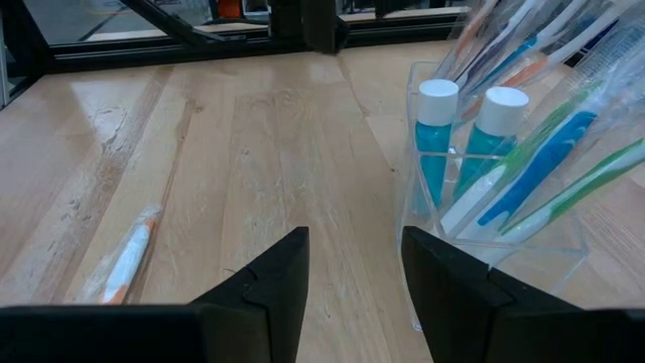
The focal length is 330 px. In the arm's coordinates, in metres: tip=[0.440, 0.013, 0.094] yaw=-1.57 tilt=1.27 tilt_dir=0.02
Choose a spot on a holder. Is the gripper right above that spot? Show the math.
Holder: pixel (504, 202)
Spot straight below the gripper: below the image
Gap right in the image ~ 0.068 m
Gap up in the image ~ 0.034 m
Image right, in the arm's axes = (cos(yaw), sin(yaw)) = (cos(-1.57), sin(-1.57)) = (0.001, -1.000)
Image up, in the arm's axes = (-sin(yaw), cos(yaw)) = (1.000, 0.001)
Move = gap right * image right + gap up * image up = 0.068 * (0.001, -1.000) + 0.034 * (1.000, 0.001) = (0.034, -0.068) m
Target = tip + move = (0.440, 0.013) + (0.034, -0.068) = (0.474, -0.055) m
Length of the move = sqrt(0.034**2 + (-0.068)**2) = 0.076 m
Lined up (within 0.02 m)? 0.076 >= 0.02, so no
